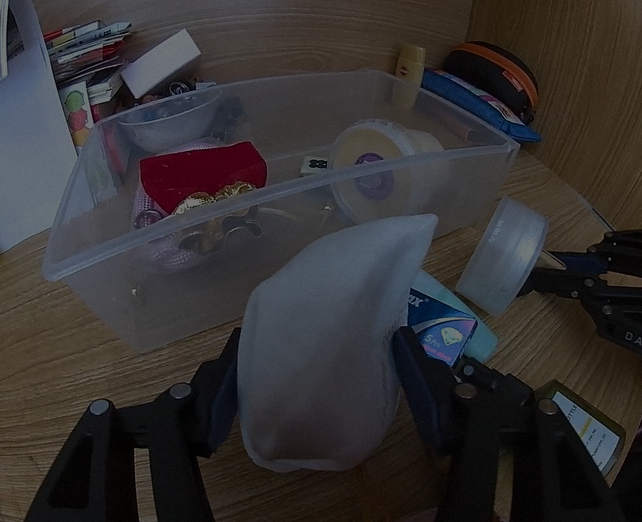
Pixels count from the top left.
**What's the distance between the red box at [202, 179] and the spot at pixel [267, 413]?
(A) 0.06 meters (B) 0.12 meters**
B

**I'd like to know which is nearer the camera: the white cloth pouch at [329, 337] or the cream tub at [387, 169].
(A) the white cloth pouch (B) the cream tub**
A

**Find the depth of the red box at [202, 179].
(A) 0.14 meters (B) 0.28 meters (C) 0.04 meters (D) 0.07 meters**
A

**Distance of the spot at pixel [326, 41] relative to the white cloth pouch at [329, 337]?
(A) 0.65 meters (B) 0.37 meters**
B

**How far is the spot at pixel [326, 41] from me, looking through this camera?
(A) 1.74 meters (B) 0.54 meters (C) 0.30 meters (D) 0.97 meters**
C

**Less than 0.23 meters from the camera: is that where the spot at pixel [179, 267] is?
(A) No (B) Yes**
B

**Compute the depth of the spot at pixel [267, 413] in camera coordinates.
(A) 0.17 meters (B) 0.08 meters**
B

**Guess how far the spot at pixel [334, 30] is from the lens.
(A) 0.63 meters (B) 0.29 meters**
B

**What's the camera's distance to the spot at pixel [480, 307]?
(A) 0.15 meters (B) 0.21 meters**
A

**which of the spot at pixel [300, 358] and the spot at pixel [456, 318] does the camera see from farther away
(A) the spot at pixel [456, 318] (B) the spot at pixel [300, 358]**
A

